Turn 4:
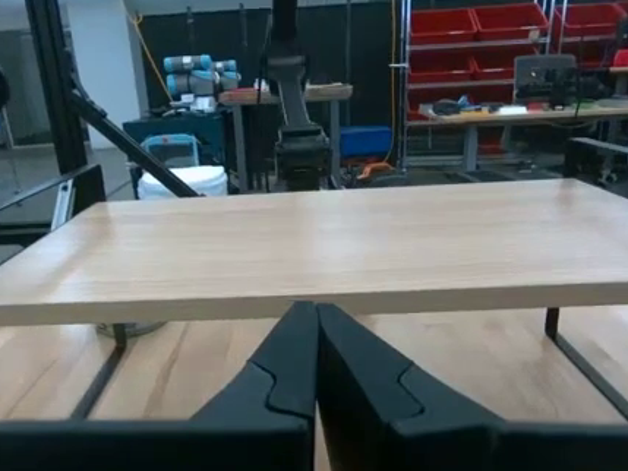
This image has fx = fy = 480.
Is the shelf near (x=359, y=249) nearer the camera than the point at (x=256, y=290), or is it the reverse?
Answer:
The point at (x=256, y=290)
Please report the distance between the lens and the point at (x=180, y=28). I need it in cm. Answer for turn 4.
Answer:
421 cm
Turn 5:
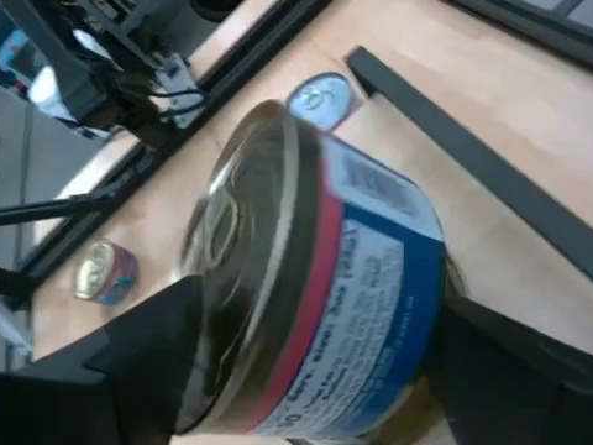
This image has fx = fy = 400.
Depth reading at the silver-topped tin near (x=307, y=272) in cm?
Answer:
8 cm
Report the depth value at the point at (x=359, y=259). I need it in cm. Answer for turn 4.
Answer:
25 cm
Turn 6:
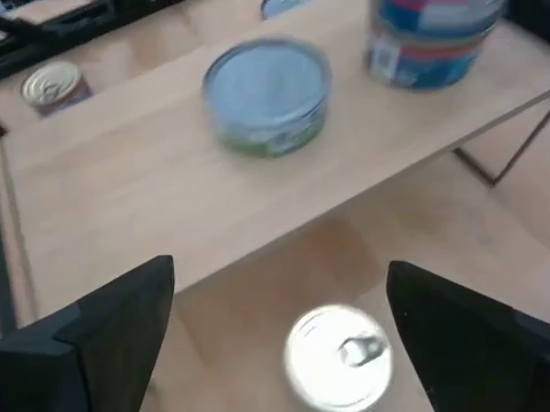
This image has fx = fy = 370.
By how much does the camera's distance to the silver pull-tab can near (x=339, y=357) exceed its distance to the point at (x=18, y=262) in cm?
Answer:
7 cm
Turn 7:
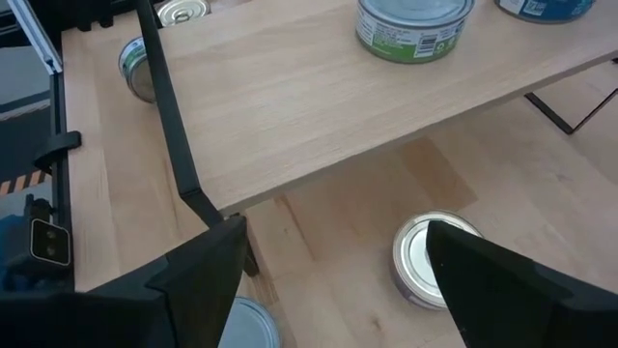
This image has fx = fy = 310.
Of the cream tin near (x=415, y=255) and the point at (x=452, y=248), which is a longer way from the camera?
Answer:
The cream tin near (x=415, y=255)
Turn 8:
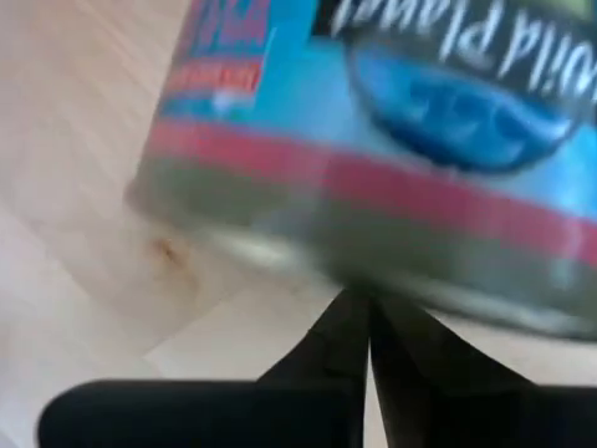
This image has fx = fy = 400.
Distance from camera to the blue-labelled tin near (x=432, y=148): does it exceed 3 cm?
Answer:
Yes
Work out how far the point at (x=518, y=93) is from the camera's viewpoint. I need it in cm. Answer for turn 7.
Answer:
22 cm
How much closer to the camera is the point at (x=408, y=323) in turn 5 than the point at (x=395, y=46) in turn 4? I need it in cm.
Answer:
399 cm
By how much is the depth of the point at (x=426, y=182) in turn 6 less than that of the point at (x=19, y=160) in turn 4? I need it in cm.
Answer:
387 cm
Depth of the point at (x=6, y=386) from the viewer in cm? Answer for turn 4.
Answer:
39 cm
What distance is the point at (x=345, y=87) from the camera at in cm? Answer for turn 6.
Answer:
29 cm
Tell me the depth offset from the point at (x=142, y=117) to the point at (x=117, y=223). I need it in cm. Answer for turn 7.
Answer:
-8 cm
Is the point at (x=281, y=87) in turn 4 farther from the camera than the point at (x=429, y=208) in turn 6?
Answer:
Yes
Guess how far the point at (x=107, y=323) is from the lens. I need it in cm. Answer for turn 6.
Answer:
6 cm
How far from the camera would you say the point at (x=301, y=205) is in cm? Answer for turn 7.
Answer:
35 cm
